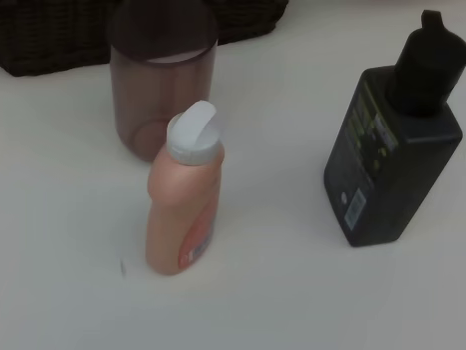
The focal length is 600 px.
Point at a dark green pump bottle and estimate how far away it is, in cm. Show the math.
Position in the image: (395, 149)
Endpoints: (350, 102), (447, 161)
Apparent size = √((447 − 350)² + (161 − 102)²) = 114 px
True size ≈ 6.7 cm
Distance from the camera = focal length × true size ÷ apparent size = 600 × 6.7 ÷ 114 = 35.3 cm
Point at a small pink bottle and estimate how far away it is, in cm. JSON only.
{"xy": [183, 200], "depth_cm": 32.5}
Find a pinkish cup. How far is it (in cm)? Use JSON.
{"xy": [161, 80], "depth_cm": 36.9}
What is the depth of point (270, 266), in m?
0.408
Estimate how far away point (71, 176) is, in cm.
44.1
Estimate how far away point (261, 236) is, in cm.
42.2
